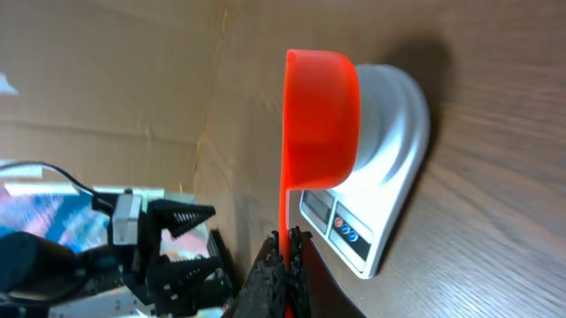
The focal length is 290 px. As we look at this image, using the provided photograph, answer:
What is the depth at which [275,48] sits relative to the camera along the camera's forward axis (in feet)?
1.931

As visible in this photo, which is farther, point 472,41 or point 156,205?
point 156,205

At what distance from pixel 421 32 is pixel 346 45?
0.387ft

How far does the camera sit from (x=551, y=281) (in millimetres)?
189

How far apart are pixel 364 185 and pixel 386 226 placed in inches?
1.81

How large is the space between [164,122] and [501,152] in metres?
0.955

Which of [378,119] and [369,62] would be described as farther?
[369,62]

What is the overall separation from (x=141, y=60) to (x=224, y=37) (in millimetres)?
267

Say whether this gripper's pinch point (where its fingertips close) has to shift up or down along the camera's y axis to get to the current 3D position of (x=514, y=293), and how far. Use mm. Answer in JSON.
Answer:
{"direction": "down", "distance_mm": 64}

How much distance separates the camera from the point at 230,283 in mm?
626

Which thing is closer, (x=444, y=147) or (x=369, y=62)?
(x=444, y=147)

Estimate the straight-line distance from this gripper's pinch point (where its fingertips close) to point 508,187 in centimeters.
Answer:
20.9

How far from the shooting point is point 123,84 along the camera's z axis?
2.905 feet

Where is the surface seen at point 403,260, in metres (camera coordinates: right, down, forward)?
(0.123, 0.103, 0.285)

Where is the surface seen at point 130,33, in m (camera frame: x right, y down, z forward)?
(-0.443, -0.368, 0.842)

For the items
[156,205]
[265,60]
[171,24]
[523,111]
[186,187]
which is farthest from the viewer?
[186,187]

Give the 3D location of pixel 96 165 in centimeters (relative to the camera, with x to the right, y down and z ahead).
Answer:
(-60.8, 2.8, 94.4)

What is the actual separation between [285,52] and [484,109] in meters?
0.389

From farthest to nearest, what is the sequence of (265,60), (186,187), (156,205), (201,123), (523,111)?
(186,187)
(201,123)
(265,60)
(156,205)
(523,111)

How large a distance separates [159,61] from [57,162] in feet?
1.473

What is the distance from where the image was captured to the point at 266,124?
1.940ft

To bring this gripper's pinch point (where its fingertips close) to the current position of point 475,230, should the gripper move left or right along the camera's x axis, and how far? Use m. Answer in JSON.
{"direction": "right", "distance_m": 0.158}

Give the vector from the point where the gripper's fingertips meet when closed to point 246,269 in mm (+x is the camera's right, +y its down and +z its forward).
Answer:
(-72, 206, 517)

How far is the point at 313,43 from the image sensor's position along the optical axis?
0.466m

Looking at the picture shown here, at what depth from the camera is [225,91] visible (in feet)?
2.836

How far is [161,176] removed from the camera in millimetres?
1051

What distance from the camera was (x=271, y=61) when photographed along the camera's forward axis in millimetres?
604
